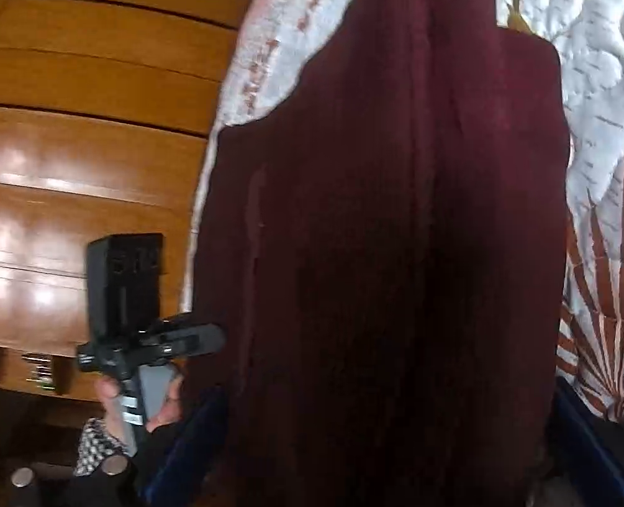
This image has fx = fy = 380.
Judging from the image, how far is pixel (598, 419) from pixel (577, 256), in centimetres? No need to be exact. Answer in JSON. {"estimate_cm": 4}
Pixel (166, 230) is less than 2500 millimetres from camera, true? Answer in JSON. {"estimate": true}
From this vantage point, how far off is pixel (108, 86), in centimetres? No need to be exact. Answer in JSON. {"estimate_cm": 172}
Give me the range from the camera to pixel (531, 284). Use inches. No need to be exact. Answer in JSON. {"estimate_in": 3}
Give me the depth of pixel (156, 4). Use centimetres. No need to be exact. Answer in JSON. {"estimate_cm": 183}
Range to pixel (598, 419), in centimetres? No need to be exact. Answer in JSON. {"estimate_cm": 7}
